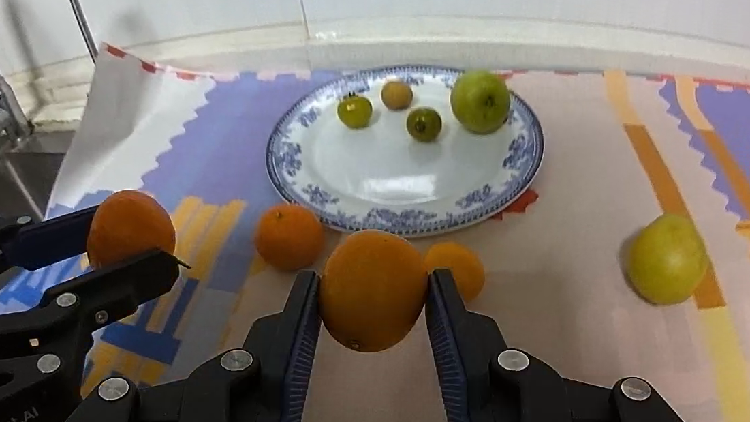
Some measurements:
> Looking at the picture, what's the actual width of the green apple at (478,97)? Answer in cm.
4.7 centimeters
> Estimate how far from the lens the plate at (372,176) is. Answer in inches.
12.1 inches
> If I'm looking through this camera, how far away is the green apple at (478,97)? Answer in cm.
31.3 centimeters
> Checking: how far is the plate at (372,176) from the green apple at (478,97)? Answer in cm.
10.1 centimeters
